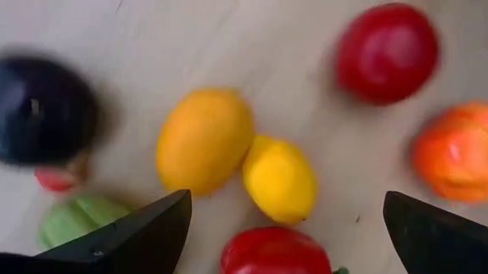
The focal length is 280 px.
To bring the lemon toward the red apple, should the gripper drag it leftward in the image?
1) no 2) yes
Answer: 1
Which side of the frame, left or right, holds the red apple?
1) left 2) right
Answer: 2
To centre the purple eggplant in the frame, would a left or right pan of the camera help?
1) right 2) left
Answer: 2
